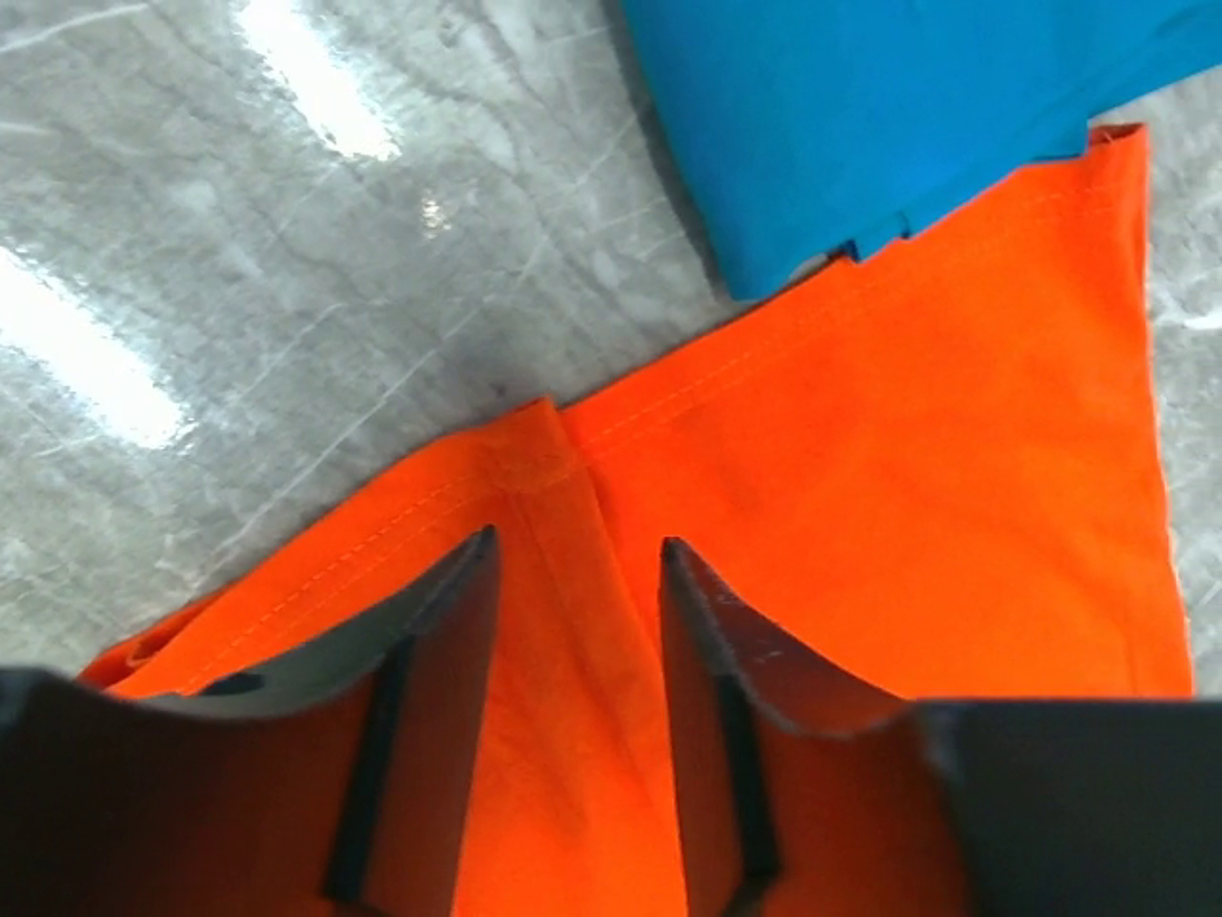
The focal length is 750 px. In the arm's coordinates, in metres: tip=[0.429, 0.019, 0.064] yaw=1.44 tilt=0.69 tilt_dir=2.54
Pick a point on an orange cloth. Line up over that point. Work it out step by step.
Orange cloth: pixel (909, 453)
Where the gripper would land: (525, 486)
Gap right in the image ~ 0.119 m
Gap up in the image ~ -0.001 m
Image right, in the arm's axes = (cos(yaw), sin(yaw)) = (cos(1.44), sin(1.44)) = (0.130, 0.991)
Image up, in the arm's axes = (-sin(yaw), cos(yaw)) = (-0.991, 0.130)
Move = gap right * image right + gap up * image up = 0.119 * (0.130, 0.991) + (-0.001) * (-0.991, 0.130) = (0.016, 0.118) m
Goal = tip + move = (0.429, 0.019) + (0.016, 0.118) = (0.445, 0.137) m
Distance to move = sqrt(0.016**2 + 0.118**2) = 0.119 m
Lined up already (within 0.02 m)? 0.119 >= 0.02, so no
